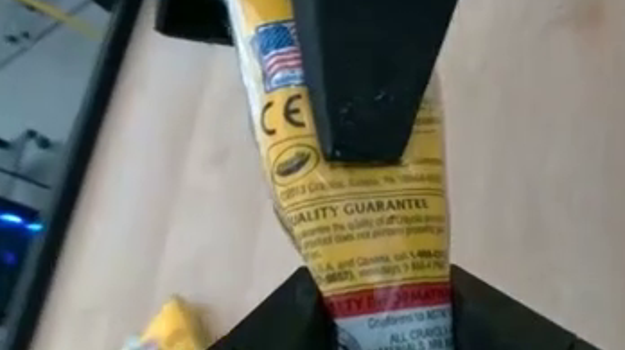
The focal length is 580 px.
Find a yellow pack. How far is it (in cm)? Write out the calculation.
Location: (361, 212)
Opposite edges: (288, 231), (445, 201)
Span in the image = √((445 - 288)² + (231 - 201)²) = 160 px
Real span ≈ 2.4 cm
Distance = focal length · real span / span in the image = 580 · 2.4 / 160 = 8.7 cm
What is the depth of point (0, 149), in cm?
320.9
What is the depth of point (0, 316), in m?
2.282
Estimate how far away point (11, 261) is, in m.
2.354
